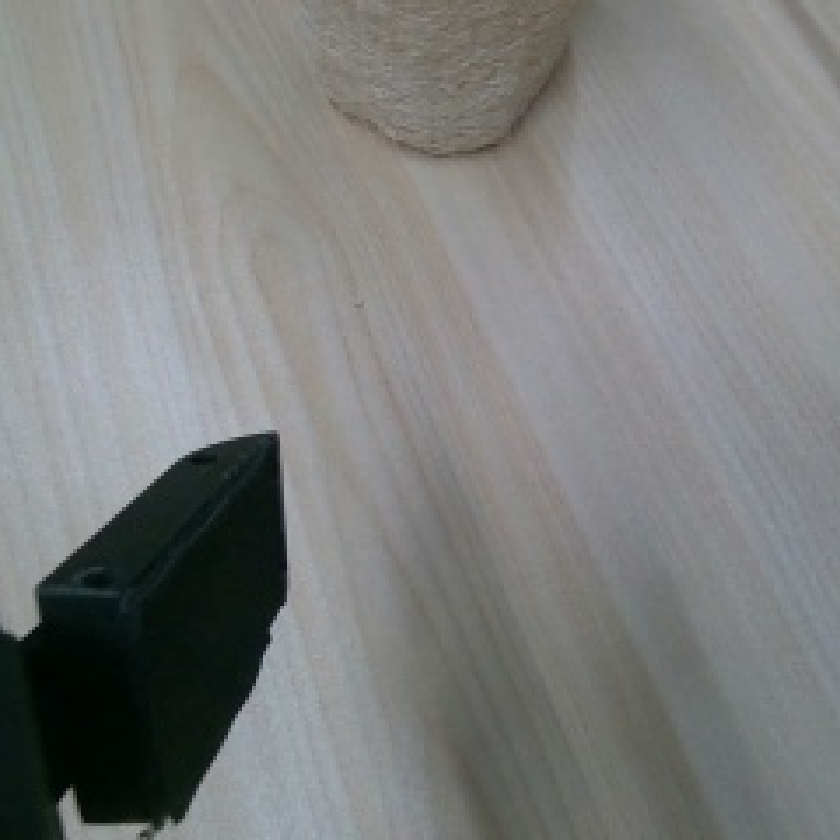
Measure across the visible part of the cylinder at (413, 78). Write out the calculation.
Real span ~ 4.9 cm
Opposite edges: (323, 78), (551, 78)
Apparent span = 551 - 323 = 228 px
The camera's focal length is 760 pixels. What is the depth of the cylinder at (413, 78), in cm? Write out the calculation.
Depth = focal length * real span / apparent span = 760 * 4.9 / 228 = 16.3 cm
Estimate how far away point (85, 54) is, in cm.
18.0
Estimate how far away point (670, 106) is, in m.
0.17
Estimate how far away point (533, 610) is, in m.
0.14
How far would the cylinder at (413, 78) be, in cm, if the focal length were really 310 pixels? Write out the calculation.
Depth = focal length * real span / apparent span = 310 * 4.9 / 228 = 6.7 cm
